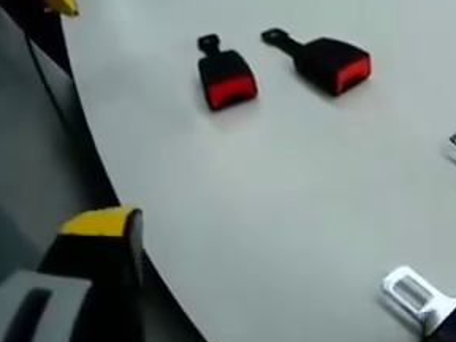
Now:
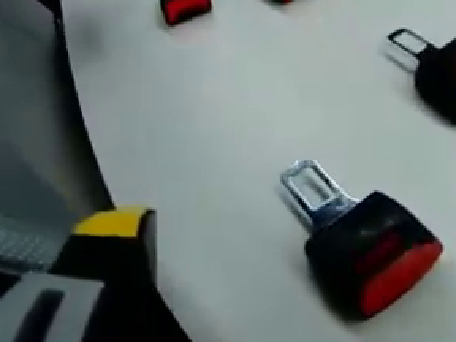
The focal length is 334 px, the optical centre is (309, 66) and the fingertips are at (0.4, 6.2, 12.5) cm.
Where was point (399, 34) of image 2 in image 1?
out of view
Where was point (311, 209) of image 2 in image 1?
[416, 314]
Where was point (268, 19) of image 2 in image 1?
[320, 112]
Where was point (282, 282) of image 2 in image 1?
out of view
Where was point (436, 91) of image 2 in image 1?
out of view
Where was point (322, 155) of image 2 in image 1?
[409, 261]
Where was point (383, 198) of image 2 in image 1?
out of view
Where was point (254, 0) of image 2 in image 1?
[300, 88]
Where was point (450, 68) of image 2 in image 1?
out of view
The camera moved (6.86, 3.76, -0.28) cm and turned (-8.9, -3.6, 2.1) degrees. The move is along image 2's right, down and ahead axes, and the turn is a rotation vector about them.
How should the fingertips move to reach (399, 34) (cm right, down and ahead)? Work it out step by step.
In image 1: out of view, so can't triangulate
Estimated depth ≈ 24.5 cm
Right of the camera ≈ 6.9 cm
Down from the camera ≈ -2.4 cm
Offset = (right, down, depth) − fingertips = (6.9, -2.4, 24.5) − (0.4, 6.2, 12.5) = (6.5, -8.6, 12.0) cm
Between the fingers? no
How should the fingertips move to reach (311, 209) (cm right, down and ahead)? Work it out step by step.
In image 1: (416, 314)
Lens distortion: too large to triangulate
Estimated depth ≈ 15.9 cm
Right of the camera ≈ 0.1 cm
Down from the camera ≈ 7.3 cm
Offset = (right, down, depth) − fingertips = (0.1, 7.3, 15.9) − (0.4, 6.2, 12.5) = (-0.3, 1.1, 3.4) cm
Between the fingers? no
